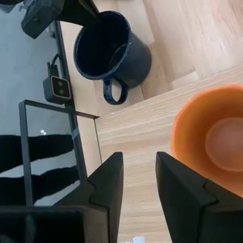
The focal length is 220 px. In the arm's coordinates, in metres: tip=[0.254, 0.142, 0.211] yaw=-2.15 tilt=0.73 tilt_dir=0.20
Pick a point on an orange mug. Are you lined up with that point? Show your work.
Orange mug: at (234, 146)
Going straight down, the gripper lands at: (207, 155)
Gap right in the picture ≈ 0.025 m
Gap up in the picture ≈ 0.011 m
Picture right, in the arm's axes = (cos(yaw), sin(yaw)) = (cos(-2.15), sin(-2.15)) = (-0.547, -0.837)
Picture up, in the arm's axes = (-sin(yaw), cos(yaw)) = (0.837, -0.547)
Move = gap right · picture right + gap up · picture up = 0.025 · (-0.547, -0.837) + 0.011 · (0.837, -0.547) = (-0.004, -0.027) m
New position = tip + move = (0.254, 0.142) + (-0.004, -0.027) = (0.250, 0.115) m
Distance to move = √((-0.004)² + (-0.027)²) = 0.027 m
Lined up (within 0.02 m)? 0.027 ≥ 0.02, so no
